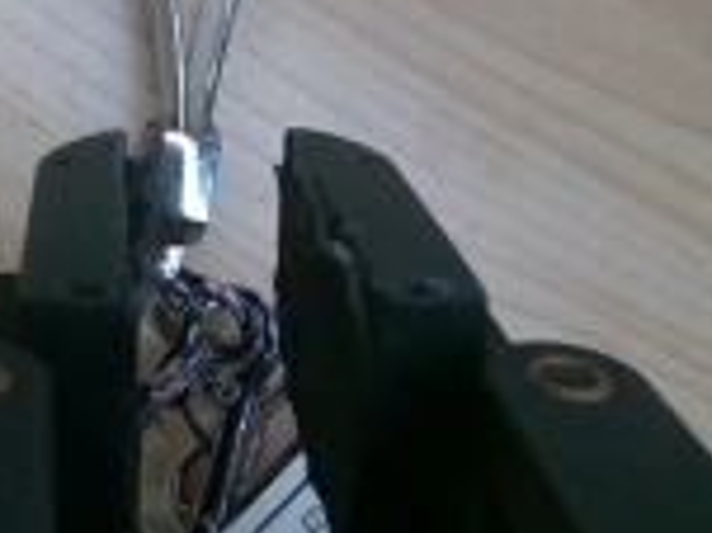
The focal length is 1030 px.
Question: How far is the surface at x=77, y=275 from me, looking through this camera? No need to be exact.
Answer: Around 8 centimeters.

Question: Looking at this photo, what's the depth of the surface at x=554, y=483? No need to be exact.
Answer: Around 7 centimeters.

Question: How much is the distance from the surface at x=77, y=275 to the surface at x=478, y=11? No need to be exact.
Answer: Around 12 centimeters.

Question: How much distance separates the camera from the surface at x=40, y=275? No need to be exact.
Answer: Around 8 centimeters.

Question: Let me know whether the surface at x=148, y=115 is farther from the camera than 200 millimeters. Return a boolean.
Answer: False

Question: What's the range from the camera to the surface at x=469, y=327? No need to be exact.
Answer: Around 8 centimeters.

